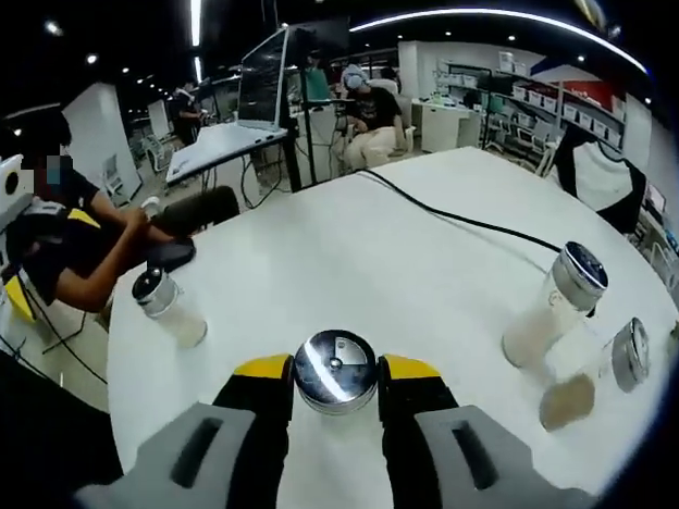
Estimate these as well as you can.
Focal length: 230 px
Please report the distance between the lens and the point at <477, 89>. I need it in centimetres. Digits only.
208.2

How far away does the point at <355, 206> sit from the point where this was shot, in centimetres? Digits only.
41.2

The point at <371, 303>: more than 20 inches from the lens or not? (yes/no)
No.

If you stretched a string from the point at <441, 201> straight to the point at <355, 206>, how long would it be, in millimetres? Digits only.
178

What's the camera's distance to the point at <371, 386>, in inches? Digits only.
3.8

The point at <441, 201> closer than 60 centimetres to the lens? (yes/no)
Yes.

